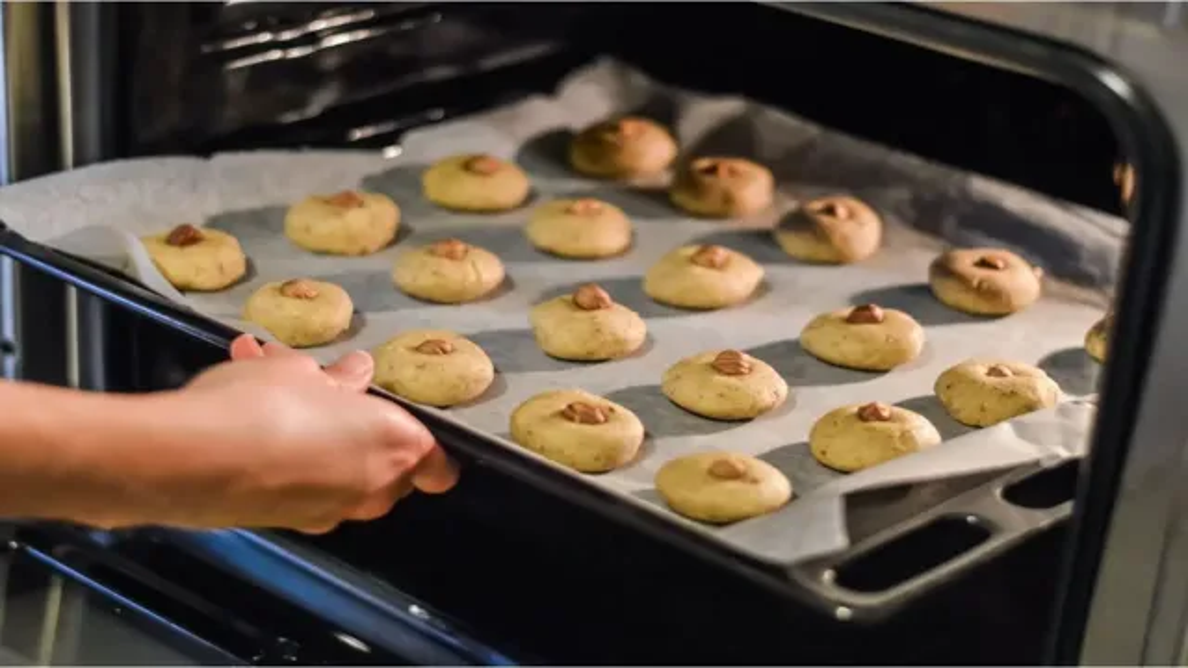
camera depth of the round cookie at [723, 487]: 979 millimetres.
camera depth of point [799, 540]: 880 millimetres.
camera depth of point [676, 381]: 1086 millimetres.
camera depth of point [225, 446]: 856 millimetres.
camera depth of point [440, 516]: 1125 millimetres.
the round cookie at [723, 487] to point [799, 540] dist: 101 millimetres.
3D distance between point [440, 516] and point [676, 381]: 125 millimetres.
